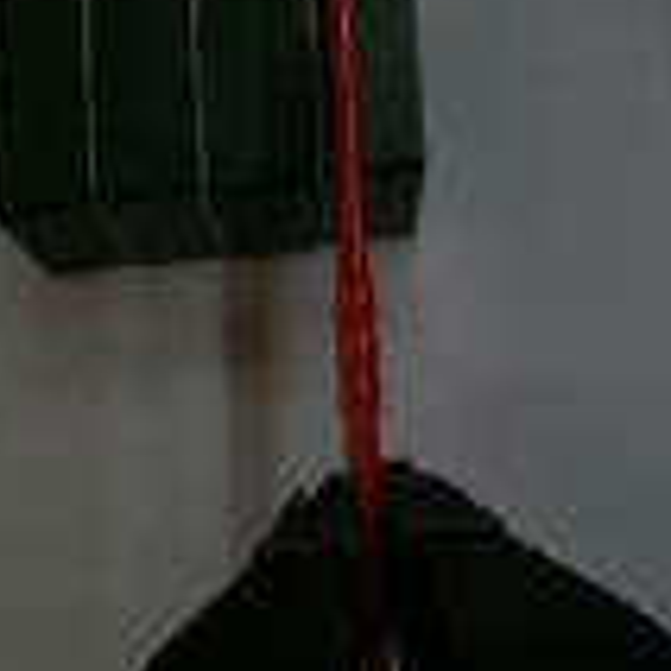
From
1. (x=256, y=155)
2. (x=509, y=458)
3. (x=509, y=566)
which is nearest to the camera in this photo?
(x=509, y=566)

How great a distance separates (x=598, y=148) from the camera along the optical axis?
0.22m

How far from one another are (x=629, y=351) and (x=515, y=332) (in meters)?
0.02

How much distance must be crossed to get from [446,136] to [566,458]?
0.06 m

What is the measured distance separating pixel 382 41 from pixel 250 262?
5.1cm

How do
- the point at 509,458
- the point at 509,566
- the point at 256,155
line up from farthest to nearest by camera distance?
the point at 509,458 → the point at 256,155 → the point at 509,566

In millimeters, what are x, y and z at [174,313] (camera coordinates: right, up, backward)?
(-35, 4, -213)

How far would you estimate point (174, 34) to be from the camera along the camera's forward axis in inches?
7.27

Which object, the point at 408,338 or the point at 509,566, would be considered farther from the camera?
the point at 408,338

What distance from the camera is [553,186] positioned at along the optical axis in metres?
0.22

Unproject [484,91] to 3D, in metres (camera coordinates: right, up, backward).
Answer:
(0.033, 0.040, -0.220)

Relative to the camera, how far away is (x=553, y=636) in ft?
0.28

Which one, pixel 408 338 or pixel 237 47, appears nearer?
pixel 237 47

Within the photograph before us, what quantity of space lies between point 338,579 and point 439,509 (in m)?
0.02

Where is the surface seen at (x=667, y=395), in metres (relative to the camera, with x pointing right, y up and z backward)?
(0.070, -0.010, -0.209)

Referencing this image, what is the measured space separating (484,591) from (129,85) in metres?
0.12

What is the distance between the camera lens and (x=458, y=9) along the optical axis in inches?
8.79

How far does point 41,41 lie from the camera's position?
18.5cm

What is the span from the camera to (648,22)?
22.3 cm

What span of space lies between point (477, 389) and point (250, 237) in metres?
0.05

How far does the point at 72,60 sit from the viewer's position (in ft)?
0.60

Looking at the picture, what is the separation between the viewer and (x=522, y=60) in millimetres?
221

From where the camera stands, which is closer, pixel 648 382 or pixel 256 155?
pixel 256 155
